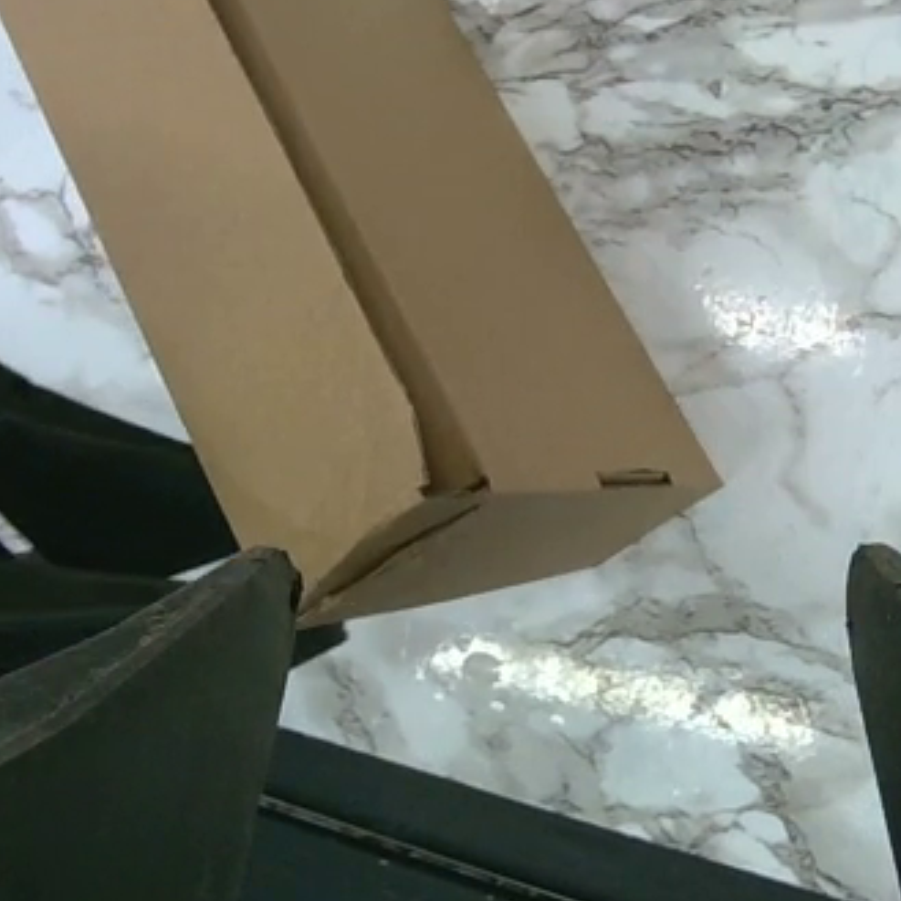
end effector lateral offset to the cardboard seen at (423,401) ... left by 3cm
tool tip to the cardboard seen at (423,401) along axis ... 7cm
